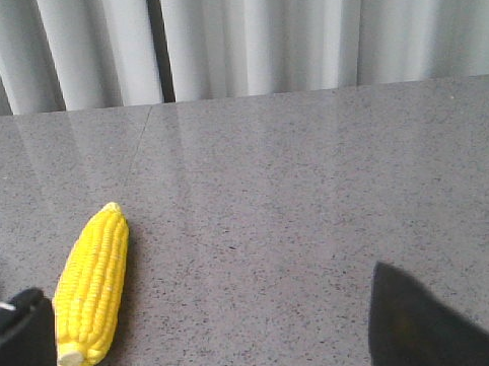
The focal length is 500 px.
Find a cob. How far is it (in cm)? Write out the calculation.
Position in the image: (90, 284)
Opposite edges: (59, 282), (120, 292)
Span in pixels = √((120 - 59)² + (292 - 282)²) = 62 px
Physical span ≈ 4.5 cm
Depth = focal length × physical span / span in pixels = 500 × 4.5 / 62 = 36.3 cm
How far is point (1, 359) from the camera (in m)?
0.089
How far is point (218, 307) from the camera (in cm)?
39.2
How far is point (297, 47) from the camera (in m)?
0.727
